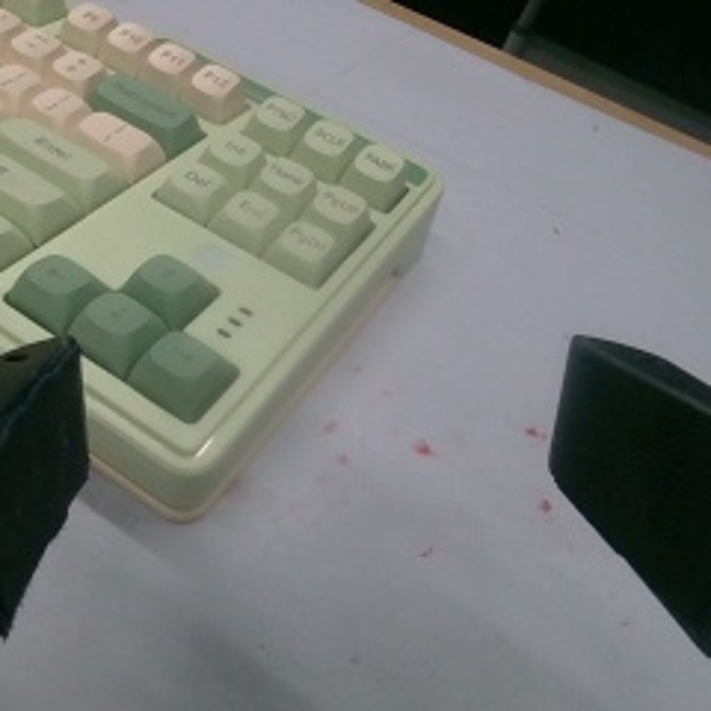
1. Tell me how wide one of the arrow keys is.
approx. 0.016 meters
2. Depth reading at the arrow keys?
approx. 0.148 meters
